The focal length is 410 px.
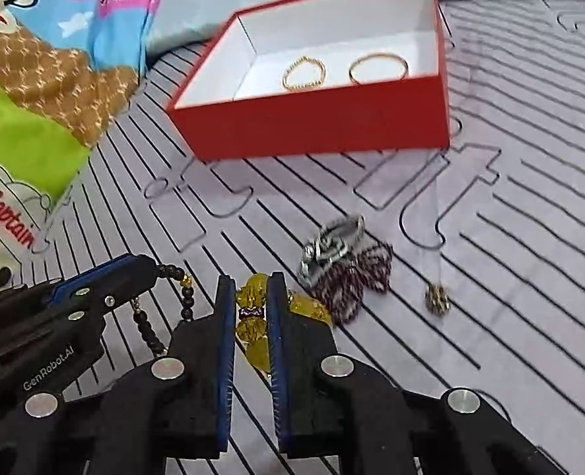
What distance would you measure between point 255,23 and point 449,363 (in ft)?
1.31

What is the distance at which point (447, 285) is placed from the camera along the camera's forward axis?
23.0 cm

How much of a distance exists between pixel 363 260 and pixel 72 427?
202mm

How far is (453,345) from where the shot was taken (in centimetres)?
20.9

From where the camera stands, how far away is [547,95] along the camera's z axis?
0.27m

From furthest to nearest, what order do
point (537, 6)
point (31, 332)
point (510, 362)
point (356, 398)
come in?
point (537, 6) > point (510, 362) > point (31, 332) > point (356, 398)

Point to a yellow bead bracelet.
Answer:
[255, 326]

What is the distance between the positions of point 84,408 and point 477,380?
0.626ft

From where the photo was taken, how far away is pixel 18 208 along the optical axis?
39.0cm

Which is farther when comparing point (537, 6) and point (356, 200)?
point (537, 6)

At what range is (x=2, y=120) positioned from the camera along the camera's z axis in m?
0.40

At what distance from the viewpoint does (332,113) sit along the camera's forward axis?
0.28 meters

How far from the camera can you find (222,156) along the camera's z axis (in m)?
0.36

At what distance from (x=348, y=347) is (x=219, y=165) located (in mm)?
210

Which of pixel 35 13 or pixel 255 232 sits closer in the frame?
pixel 255 232

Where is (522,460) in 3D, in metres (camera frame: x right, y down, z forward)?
(0.041, 0.040, 0.055)

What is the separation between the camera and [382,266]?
248mm

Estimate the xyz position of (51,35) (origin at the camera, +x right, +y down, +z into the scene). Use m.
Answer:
(-0.384, -0.319, 0.514)
